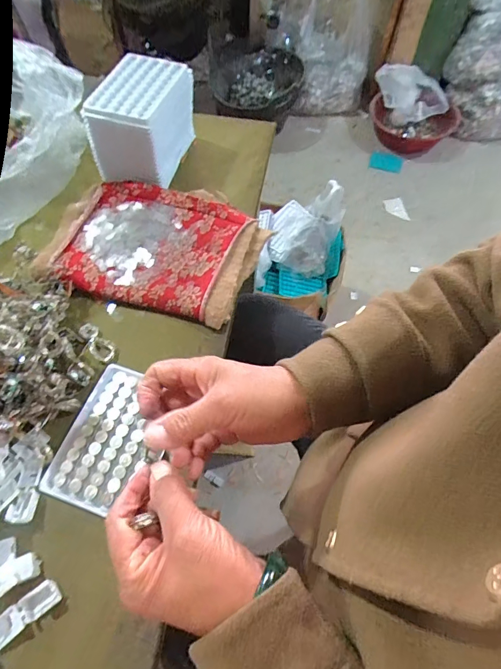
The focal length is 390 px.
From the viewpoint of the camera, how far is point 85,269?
0.442 m

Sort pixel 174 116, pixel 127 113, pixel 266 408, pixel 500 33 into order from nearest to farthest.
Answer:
pixel 266 408 → pixel 127 113 → pixel 174 116 → pixel 500 33

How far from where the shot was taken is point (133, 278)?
44.3 cm

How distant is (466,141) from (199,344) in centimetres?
172.0

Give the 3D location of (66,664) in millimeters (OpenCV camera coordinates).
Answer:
(-138, 247, 291)

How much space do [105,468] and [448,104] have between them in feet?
5.984

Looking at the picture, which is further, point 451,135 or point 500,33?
point 451,135

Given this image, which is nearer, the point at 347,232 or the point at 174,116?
the point at 174,116

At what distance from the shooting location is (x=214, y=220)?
1.568 ft

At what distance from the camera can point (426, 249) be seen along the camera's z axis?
1.460 metres

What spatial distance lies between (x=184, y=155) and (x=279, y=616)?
0.544 meters

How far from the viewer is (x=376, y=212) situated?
1461 mm

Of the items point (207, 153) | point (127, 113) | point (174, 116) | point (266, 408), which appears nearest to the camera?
point (266, 408)

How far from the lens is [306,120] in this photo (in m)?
1.719

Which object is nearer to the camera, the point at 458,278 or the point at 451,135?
the point at 458,278

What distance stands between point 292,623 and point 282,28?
6.381ft

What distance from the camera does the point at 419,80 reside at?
1.569 metres

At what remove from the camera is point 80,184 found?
0.524 meters

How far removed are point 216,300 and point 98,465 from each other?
0.198 m

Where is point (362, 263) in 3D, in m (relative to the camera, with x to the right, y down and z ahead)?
(0.394, -0.249, 1.361)

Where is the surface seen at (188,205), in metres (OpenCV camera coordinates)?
(-0.077, -0.160, 0.481)

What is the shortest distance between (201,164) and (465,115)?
1495 millimetres

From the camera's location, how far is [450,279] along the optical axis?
0.313 m
